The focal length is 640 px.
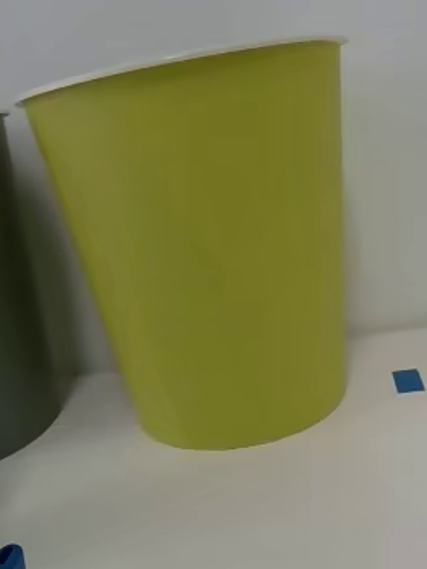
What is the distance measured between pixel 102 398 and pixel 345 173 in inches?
10.73

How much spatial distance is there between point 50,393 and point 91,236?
177mm

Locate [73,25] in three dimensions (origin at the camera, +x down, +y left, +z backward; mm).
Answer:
(-195, 106, -515)

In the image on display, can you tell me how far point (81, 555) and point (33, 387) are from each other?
0.598 feet

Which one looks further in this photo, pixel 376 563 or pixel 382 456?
pixel 382 456

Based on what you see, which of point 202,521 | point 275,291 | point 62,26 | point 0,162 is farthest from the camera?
point 62,26

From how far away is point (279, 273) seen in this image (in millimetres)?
379

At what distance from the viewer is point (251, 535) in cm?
31.4

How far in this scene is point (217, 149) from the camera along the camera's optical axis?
0.35 meters

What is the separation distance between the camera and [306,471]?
363 millimetres

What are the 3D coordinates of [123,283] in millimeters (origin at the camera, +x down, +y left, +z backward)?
(0, 54, -386)

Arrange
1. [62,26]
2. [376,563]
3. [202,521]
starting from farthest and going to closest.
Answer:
[62,26] → [202,521] → [376,563]

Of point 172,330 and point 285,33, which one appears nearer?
point 172,330

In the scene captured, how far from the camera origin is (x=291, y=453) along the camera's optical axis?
0.39m

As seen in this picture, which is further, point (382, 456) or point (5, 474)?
point (5, 474)

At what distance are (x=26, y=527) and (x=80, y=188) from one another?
200 mm

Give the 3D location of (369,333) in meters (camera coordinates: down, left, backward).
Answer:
(0.045, -0.139, -0.563)

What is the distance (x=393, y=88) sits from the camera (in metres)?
0.51

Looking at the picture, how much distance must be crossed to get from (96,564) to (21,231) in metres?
0.26

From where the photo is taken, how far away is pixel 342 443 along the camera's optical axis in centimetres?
38.7

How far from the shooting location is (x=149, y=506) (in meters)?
0.36

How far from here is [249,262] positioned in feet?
1.22

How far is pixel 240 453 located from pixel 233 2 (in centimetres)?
33.3
